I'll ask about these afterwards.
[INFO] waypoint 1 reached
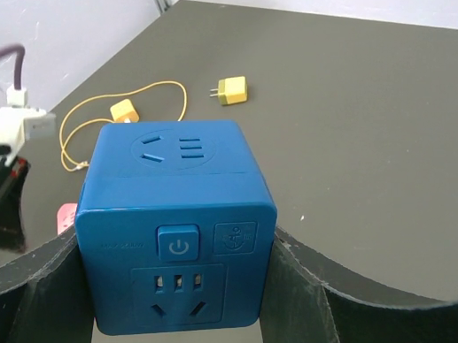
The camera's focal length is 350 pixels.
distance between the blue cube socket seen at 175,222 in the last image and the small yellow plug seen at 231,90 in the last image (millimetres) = 493
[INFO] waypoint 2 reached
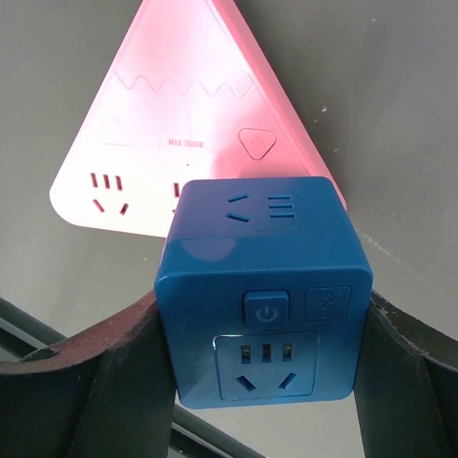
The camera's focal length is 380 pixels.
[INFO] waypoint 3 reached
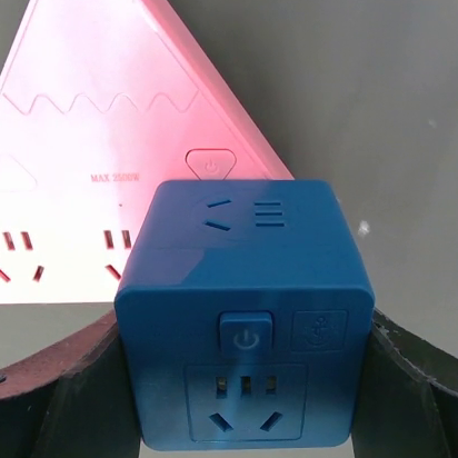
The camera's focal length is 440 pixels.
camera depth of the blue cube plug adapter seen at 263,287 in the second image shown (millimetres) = 99
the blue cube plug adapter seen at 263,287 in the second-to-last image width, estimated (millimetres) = 58
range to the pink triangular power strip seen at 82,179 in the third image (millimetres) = 144
